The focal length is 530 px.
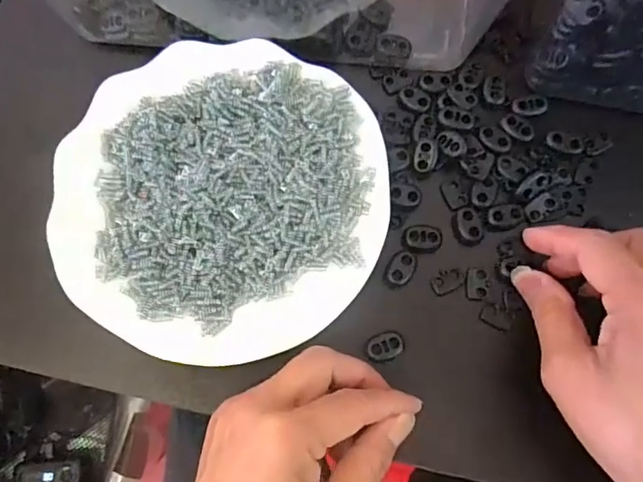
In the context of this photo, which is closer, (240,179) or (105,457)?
(240,179)

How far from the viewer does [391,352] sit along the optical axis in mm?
287

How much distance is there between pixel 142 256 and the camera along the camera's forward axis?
28.1cm

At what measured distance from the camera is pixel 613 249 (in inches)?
9.75

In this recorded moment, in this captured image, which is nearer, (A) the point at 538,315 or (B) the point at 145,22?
(A) the point at 538,315

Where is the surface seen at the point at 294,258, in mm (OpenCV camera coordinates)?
(-15, 10, 288)

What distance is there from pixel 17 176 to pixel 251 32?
0.214m

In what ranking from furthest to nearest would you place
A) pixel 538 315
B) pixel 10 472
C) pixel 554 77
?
pixel 10 472 > pixel 554 77 > pixel 538 315

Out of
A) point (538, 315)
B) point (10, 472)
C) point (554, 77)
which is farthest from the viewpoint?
point (10, 472)

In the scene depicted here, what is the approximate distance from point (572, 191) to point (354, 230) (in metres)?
0.132

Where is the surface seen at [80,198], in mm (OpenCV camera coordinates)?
(-136, -24, 289)

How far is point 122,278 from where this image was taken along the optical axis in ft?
0.919

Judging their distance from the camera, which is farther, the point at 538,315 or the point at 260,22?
the point at 260,22

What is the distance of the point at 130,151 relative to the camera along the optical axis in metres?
0.292

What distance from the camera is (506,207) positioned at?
1.009ft

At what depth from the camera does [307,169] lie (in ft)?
0.961

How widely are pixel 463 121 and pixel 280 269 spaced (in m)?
0.139

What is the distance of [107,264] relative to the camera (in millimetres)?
282

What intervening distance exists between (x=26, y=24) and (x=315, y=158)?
0.238 meters

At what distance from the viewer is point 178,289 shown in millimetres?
280

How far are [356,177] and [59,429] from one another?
0.447 metres

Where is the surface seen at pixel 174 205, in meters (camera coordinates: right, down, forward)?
(-0.082, -0.020, 0.288)

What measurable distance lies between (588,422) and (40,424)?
523mm
